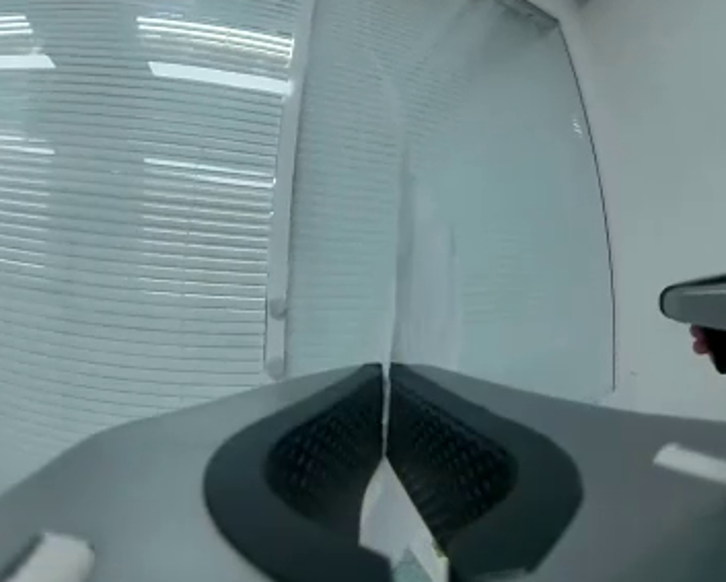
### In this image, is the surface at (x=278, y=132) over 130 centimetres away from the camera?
No.

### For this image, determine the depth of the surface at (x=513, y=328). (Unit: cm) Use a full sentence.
The distance between the lens and the surface at (x=513, y=328) is 75.1 centimetres.

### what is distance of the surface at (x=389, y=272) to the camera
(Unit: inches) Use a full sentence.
From the viewpoint of this photo, the surface at (x=389, y=272) is 25.3 inches away.

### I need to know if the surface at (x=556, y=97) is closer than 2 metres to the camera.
Yes.

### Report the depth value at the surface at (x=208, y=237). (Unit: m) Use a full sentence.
Looking through the camera, the surface at (x=208, y=237) is about 0.527 metres away.

